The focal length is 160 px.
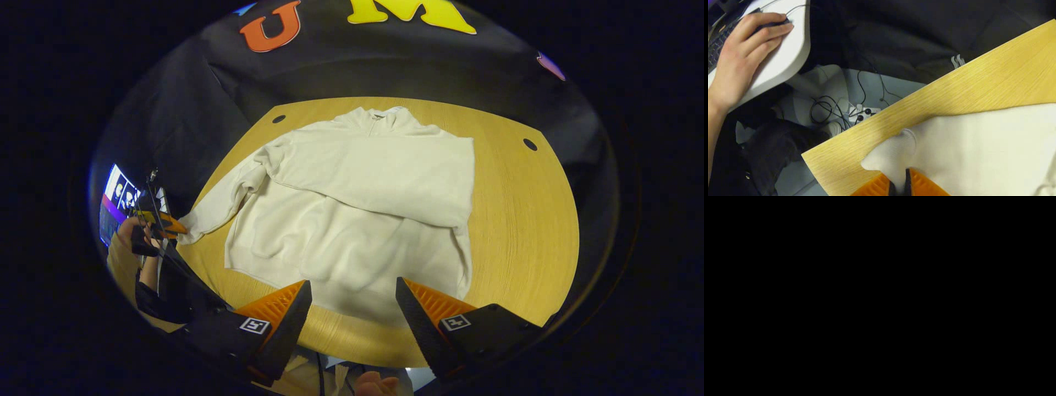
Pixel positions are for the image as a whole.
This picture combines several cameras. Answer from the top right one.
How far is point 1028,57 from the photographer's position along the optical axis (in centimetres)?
17.3

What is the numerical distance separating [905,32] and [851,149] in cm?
79.7

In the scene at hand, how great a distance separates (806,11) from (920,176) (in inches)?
12.38

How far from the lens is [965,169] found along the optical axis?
132mm

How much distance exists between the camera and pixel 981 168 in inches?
5.13

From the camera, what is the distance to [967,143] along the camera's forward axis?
0.143 meters

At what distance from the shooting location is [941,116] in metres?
0.155

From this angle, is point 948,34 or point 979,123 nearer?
point 979,123

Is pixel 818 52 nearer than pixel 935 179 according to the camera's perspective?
No

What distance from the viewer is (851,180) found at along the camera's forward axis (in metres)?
0.149

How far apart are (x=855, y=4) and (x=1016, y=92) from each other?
733 mm

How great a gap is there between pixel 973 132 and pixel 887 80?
1079 mm

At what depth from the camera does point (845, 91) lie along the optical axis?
1226 millimetres

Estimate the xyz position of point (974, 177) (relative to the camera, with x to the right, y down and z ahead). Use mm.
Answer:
(94, 95, 127)

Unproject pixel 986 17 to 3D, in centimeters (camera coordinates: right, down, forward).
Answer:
(44.6, -42.6, 51.9)

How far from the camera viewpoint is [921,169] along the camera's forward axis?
0.136 meters

